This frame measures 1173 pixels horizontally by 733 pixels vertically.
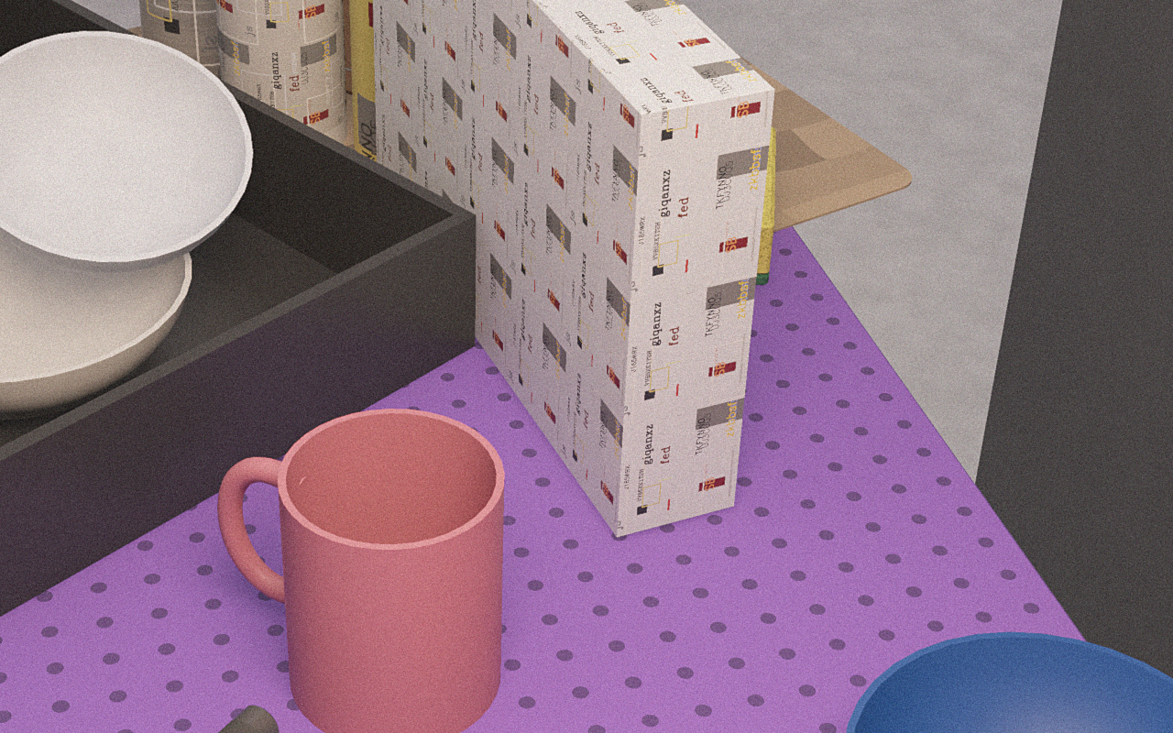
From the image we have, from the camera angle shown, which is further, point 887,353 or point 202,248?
point 887,353

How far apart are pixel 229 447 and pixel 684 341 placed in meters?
0.21

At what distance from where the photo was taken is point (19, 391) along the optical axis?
3.040ft

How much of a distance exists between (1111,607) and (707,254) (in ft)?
2.25

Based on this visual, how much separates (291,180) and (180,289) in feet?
0.36

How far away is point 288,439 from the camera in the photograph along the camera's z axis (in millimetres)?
969

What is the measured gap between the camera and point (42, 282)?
1052mm

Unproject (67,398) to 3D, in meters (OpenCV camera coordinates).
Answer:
(-0.229, 0.014, 0.945)

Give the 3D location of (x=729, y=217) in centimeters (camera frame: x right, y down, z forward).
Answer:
(5.7, -6.0, 85.8)

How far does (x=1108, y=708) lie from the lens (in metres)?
0.82

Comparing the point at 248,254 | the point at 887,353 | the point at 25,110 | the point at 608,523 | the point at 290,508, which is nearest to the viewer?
the point at 290,508

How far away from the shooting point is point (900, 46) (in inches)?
132.12

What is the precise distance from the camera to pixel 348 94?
1250mm

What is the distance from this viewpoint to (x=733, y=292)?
2.892 feet

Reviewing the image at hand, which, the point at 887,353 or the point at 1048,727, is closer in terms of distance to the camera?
the point at 1048,727

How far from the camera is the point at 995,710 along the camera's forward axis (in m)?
0.82

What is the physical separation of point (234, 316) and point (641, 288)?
0.28 m
